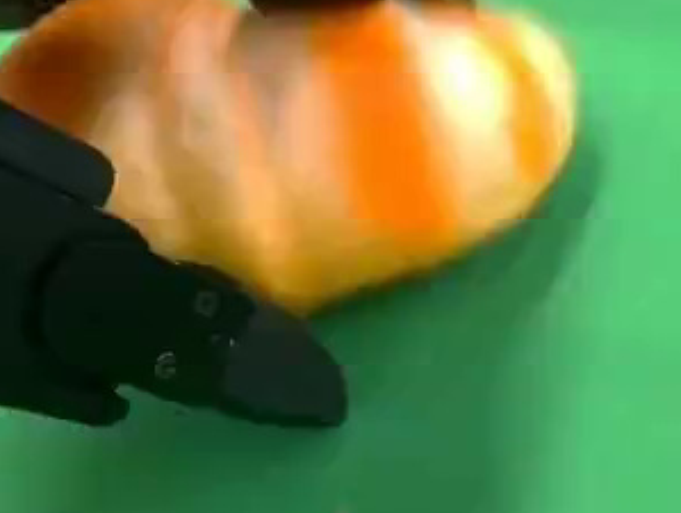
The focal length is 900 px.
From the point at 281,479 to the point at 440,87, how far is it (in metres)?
0.06

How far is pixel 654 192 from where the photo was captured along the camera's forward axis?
0.16 meters

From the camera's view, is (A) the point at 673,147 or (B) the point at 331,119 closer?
(B) the point at 331,119

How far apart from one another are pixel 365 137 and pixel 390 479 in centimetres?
4.9

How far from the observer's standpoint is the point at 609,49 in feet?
0.65

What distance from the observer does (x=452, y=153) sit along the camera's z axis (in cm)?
13.5

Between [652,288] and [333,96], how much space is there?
5.9cm

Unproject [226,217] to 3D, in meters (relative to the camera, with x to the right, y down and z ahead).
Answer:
(-0.017, -0.006, 0.131)

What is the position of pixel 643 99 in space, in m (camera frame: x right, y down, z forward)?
(0.061, -0.032, 0.180)

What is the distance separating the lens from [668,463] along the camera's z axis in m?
0.12

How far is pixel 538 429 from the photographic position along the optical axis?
13.1cm

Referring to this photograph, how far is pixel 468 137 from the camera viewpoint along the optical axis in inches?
5.33

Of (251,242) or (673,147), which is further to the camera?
(673,147)

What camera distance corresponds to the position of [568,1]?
0.22m

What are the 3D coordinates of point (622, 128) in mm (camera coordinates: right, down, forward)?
(55, -25, 175)

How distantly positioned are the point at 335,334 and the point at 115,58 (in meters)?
0.06

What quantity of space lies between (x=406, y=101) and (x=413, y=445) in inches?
1.97

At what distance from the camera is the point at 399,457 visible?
13.4cm

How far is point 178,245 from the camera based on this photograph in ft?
0.44

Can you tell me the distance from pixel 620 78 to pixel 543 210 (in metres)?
0.04
